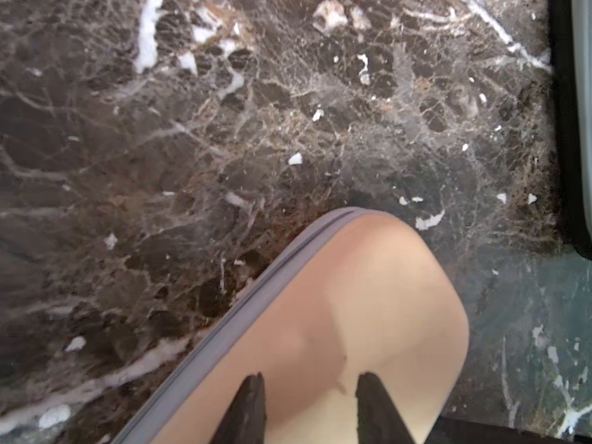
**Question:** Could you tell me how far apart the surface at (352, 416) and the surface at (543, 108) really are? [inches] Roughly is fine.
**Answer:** approx. 8 inches

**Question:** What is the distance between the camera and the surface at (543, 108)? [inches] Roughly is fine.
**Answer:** approx. 8 inches

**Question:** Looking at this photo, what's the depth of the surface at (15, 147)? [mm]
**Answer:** approx. 104 millimeters

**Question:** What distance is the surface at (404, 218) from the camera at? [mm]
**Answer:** approx. 171 millimeters

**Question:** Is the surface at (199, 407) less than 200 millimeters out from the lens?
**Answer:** yep

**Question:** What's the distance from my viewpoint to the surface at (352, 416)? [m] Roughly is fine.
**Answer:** approx. 0.11 meters

